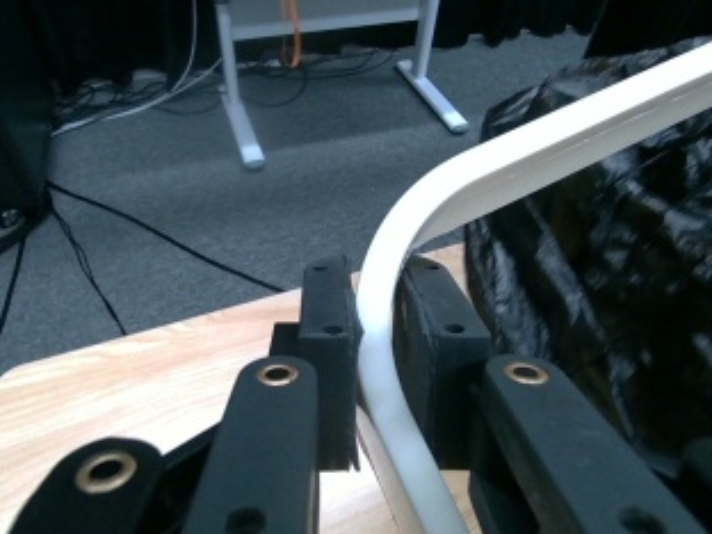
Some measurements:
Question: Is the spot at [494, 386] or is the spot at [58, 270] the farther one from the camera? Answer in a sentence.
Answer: Of the spot at [494, 386] and the spot at [58, 270], the one sitting further away is the spot at [58, 270].

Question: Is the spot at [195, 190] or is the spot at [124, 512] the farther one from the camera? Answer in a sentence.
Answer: Of the spot at [195, 190] and the spot at [124, 512], the one sitting further away is the spot at [195, 190].

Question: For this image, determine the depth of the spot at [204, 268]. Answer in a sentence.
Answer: The spot at [204, 268] sits 1.31 meters from the camera.

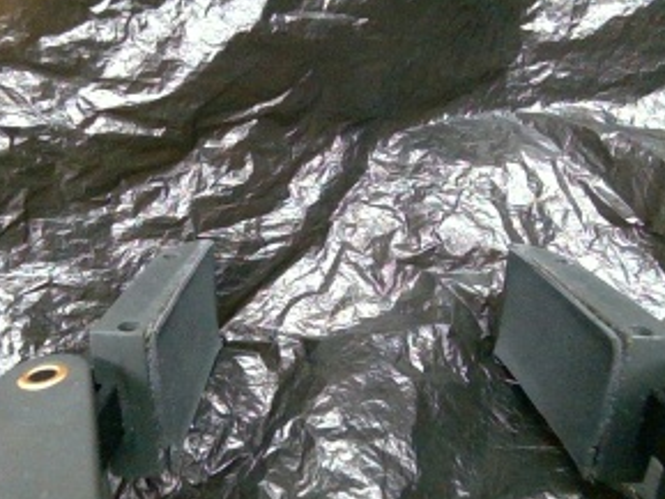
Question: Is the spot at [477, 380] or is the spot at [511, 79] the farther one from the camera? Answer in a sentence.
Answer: Of the spot at [477, 380] and the spot at [511, 79], the one sitting further away is the spot at [511, 79].

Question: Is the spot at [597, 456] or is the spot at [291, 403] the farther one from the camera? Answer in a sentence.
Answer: Of the spot at [597, 456] and the spot at [291, 403], the one sitting further away is the spot at [291, 403].

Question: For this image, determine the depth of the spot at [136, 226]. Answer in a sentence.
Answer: The spot at [136, 226] sits 0.15 meters from the camera.

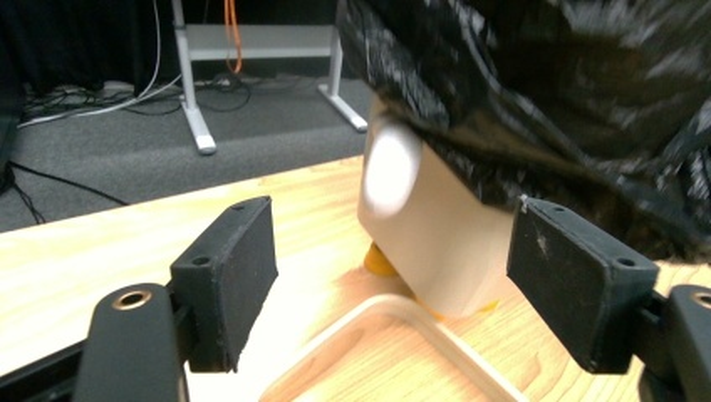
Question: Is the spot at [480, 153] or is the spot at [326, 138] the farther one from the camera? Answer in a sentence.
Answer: Of the spot at [480, 153] and the spot at [326, 138], the one sitting further away is the spot at [326, 138].

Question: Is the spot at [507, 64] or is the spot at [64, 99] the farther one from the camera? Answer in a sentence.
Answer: Of the spot at [507, 64] and the spot at [64, 99], the one sitting further away is the spot at [64, 99].

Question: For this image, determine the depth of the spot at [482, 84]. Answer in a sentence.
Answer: The spot at [482, 84] sits 0.13 meters from the camera.

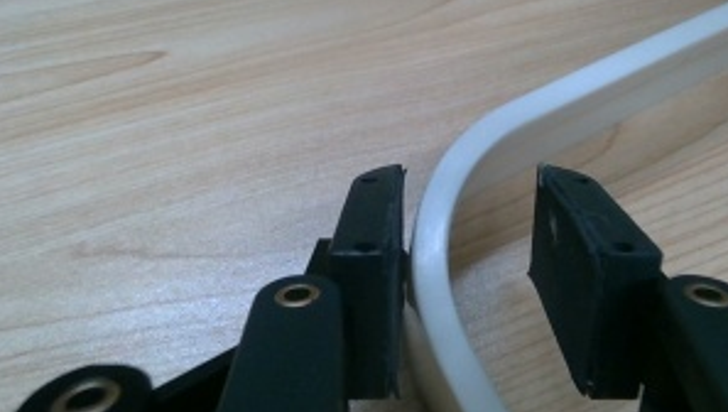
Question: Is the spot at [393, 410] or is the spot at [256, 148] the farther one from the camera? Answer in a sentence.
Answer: Of the spot at [393, 410] and the spot at [256, 148], the one sitting further away is the spot at [256, 148].

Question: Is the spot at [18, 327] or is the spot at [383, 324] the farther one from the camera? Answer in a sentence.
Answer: Of the spot at [18, 327] and the spot at [383, 324], the one sitting further away is the spot at [18, 327].

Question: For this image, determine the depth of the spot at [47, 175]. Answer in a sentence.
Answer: The spot at [47, 175] sits 0.14 meters from the camera.

